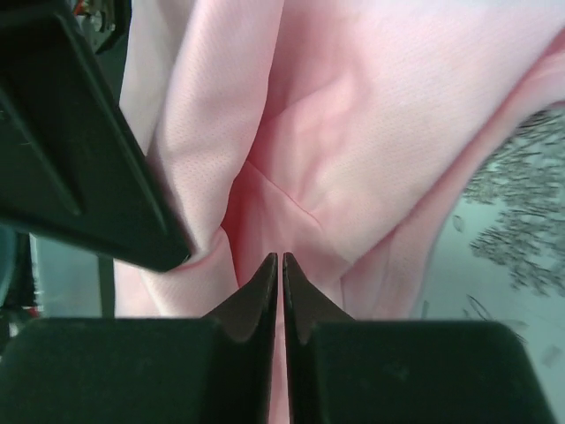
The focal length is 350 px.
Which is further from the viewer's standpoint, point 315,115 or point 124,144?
point 315,115

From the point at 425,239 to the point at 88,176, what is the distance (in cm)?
11.4

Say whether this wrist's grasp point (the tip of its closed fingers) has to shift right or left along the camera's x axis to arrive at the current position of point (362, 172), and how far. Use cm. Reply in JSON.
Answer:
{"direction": "right", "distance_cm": 3.1}

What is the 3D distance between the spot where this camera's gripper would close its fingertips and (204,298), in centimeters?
3.5

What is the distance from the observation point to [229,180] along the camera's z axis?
125 millimetres

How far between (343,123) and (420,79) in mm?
31

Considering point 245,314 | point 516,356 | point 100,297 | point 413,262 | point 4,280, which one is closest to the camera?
point 516,356

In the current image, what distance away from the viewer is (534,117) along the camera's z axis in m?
0.101

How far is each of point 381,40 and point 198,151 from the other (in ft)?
0.251

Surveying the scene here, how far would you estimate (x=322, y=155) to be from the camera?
14.2cm

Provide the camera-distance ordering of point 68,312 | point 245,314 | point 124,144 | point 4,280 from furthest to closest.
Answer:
point 4,280 → point 68,312 → point 124,144 → point 245,314

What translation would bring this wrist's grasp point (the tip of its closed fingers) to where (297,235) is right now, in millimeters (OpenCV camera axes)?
(8, -11, 5)

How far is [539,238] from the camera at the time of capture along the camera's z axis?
0.102 m

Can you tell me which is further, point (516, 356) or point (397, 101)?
point (397, 101)

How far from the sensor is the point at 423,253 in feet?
0.418

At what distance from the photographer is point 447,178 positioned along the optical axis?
0.391ft

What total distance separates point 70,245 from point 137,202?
23 mm

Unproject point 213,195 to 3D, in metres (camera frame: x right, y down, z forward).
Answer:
(-0.024, -0.007, 0.120)

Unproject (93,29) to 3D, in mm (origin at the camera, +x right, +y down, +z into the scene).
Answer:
(-195, -191, 351)

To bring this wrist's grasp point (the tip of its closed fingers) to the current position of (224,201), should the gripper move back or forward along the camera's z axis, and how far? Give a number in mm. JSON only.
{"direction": "back", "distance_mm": 23}

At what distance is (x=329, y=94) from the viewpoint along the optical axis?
139 mm

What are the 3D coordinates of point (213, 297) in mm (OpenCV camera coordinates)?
(-27, 31, 134)

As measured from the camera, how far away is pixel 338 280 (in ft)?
0.506

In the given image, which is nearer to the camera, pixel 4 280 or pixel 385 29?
pixel 385 29

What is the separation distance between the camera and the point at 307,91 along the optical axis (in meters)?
0.149

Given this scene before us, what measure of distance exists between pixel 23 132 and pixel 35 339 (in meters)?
0.085
